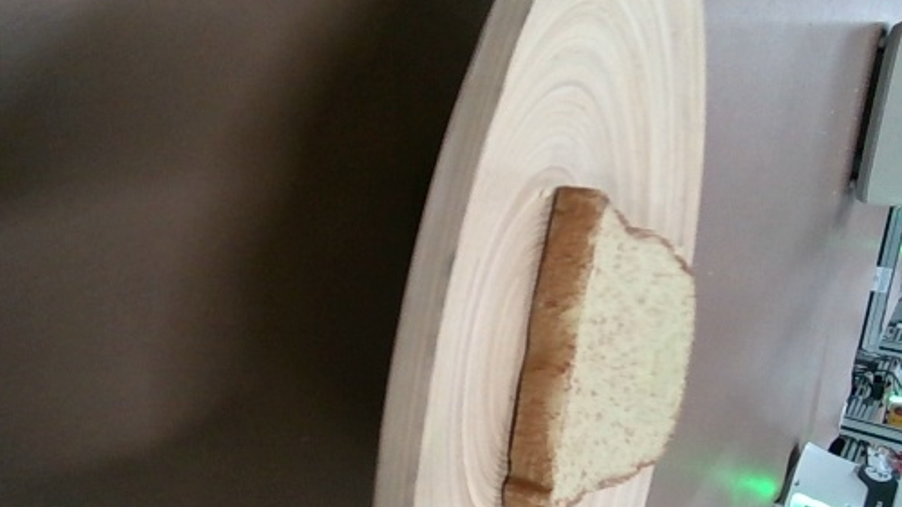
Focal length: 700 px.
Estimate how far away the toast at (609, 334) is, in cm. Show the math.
Real size: about 9.9 cm
Edges: (579, 499), (629, 226)
Size in pixels = sqrt((629 - 579)^2 + (499 - 226)^2) = 278 px
Depth = focal length * real size / size in pixels = 700 * 9.9 / 278 = 24.9 cm
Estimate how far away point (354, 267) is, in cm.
20.9
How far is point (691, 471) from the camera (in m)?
0.60
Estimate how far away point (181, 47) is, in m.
0.15
